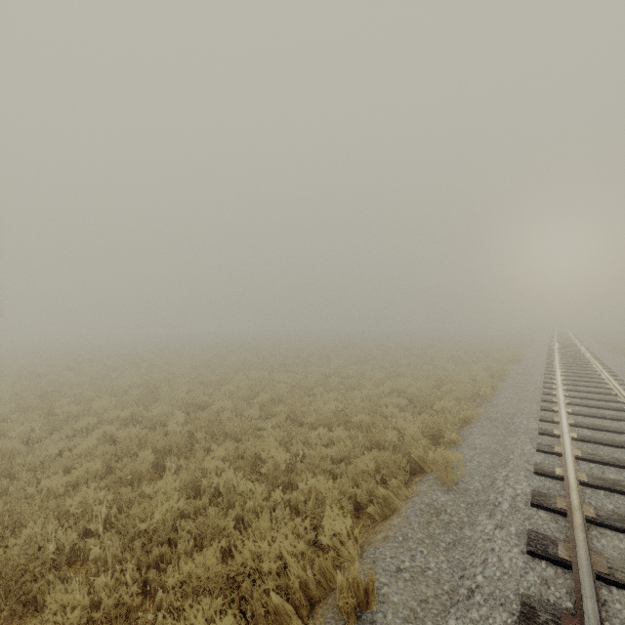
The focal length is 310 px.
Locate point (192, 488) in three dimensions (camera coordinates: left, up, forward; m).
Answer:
(2.24, -3.31, 5.86)

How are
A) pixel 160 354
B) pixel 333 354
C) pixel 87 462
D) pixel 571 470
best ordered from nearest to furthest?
1. pixel 571 470
2. pixel 87 462
3. pixel 333 354
4. pixel 160 354

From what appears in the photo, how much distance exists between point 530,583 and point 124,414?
385 inches

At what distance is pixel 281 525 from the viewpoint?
4.31 meters

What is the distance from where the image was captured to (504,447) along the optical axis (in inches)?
259

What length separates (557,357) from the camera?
17.4 meters

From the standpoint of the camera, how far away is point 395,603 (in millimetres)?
3047

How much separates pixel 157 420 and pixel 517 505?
850 cm

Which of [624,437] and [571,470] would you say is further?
[624,437]

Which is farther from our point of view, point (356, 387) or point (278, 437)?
point (356, 387)

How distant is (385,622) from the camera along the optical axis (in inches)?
112

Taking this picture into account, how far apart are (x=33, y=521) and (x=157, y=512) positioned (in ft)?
5.77

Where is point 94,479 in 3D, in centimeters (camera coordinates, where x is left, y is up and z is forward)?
(422, -324, 604)

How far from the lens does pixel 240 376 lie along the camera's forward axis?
49.9 ft

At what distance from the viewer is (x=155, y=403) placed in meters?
10.6

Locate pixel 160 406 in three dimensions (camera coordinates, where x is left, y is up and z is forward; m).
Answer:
(4.62, -2.87, 9.52)

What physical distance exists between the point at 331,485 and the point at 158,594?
2668 mm

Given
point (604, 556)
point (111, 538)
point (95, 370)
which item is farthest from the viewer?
point (95, 370)

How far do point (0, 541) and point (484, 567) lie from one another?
20.7 feet

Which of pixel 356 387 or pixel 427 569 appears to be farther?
pixel 356 387

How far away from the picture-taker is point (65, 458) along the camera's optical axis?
23.4ft

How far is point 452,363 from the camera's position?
60.6 ft

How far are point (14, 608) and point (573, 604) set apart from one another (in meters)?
5.83
